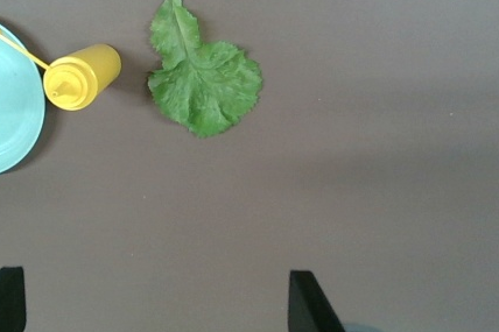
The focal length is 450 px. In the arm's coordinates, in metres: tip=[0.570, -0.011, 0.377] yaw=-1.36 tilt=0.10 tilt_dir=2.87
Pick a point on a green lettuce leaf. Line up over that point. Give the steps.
Green lettuce leaf: pixel (206, 84)
Where the gripper would land: (193, 102)
Error right in the picture ≈ 0.016 m
Error up in the picture ≈ 0.022 m
Picture right, in the arm's axes = (cos(yaw), sin(yaw)) = (cos(-1.36), sin(-1.36)) = (0.209, -0.978)
Picture up, in the arm's axes = (-sin(yaw), cos(yaw)) = (0.978, 0.209)
Move = error right * picture right + error up * picture up = 0.016 * (0.209, -0.978) + 0.022 * (0.978, 0.209) = (0.025, -0.011) m
New position = tip + move = (0.570, -0.011) + (0.025, -0.011) = (0.595, -0.022) m
Distance to move = sqrt(0.025^2 + (-0.011)^2) = 0.027 m
Lined up before moving (within 0.02 m)? 0.027 >= 0.02, so no
